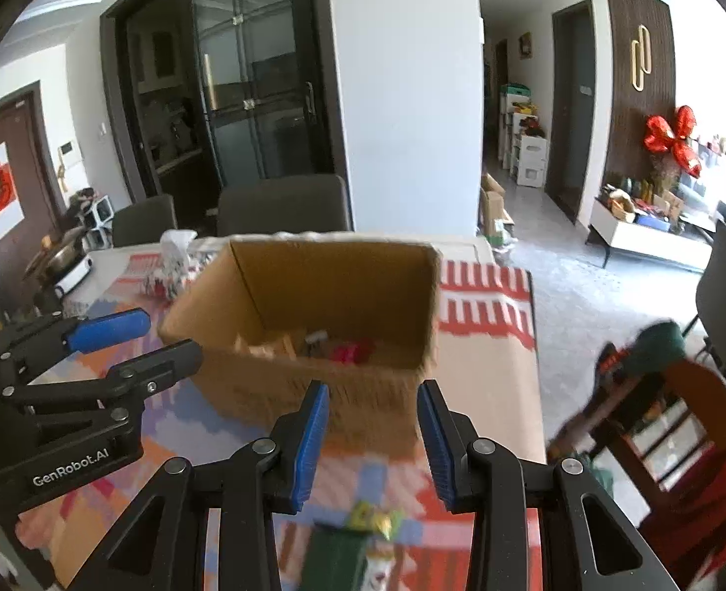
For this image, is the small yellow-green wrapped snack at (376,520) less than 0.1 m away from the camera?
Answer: No
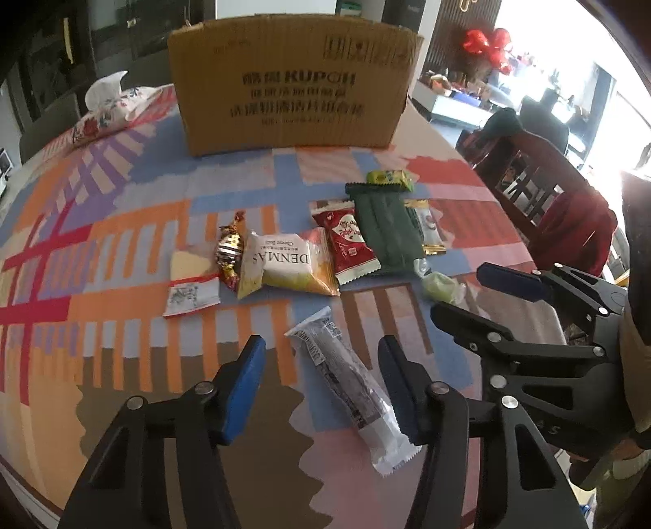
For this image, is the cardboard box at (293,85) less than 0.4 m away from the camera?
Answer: Yes
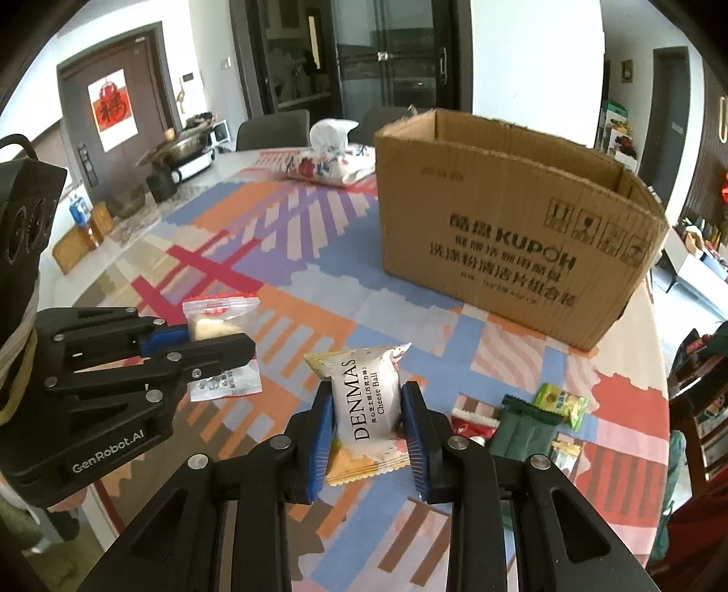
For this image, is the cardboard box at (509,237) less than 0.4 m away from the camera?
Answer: Yes
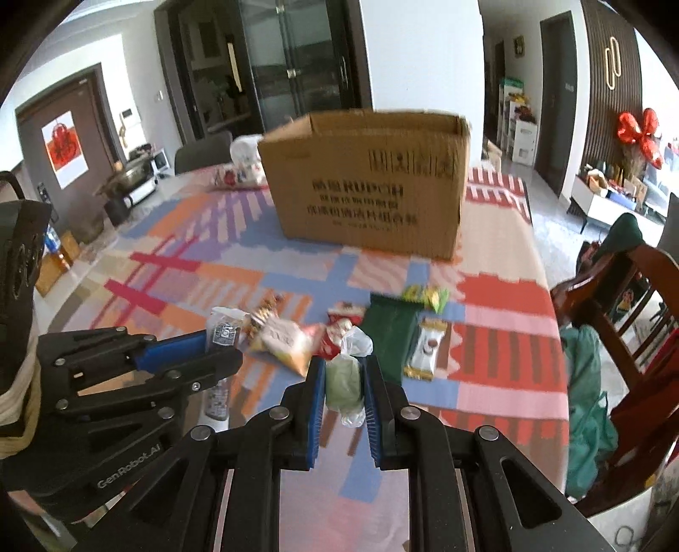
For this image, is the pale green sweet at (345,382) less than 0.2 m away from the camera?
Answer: Yes
